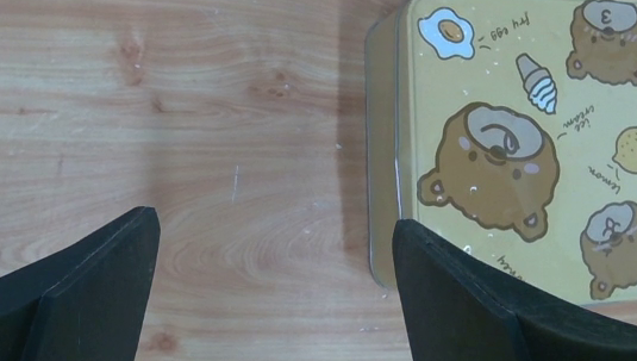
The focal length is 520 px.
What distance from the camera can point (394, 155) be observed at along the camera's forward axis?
29.4 centimetres

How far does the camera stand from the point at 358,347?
13.39 inches

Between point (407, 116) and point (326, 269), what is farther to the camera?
point (326, 269)

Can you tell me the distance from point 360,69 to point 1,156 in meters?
0.22

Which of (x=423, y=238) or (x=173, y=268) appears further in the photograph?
(x=173, y=268)

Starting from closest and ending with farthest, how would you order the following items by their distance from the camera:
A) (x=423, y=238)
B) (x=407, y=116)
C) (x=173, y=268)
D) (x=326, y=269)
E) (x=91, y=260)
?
(x=91, y=260)
(x=423, y=238)
(x=407, y=116)
(x=173, y=268)
(x=326, y=269)

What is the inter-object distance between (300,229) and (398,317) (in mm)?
90

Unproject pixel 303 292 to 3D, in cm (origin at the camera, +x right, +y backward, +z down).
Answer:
(-1.0, -32.9, 7.1)

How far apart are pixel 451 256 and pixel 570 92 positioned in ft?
0.79

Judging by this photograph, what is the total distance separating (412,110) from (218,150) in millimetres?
118

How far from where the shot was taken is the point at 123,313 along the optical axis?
0.12 metres

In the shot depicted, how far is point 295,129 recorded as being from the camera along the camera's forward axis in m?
0.33

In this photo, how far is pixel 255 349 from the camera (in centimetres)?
32.0

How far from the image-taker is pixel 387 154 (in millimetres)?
302

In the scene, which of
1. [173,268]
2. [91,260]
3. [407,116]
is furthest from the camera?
[173,268]

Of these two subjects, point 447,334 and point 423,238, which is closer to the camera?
point 447,334

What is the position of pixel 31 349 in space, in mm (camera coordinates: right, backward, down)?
(-43, -73, 25)

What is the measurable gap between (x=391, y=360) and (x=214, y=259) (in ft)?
0.45

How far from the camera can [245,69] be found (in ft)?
1.04

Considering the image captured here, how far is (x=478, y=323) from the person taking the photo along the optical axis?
0.09 metres

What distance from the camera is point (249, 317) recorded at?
0.32 metres

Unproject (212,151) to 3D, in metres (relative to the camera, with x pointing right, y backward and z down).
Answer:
(-0.065, -0.311, -0.018)

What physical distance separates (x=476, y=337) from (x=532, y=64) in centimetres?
25.2
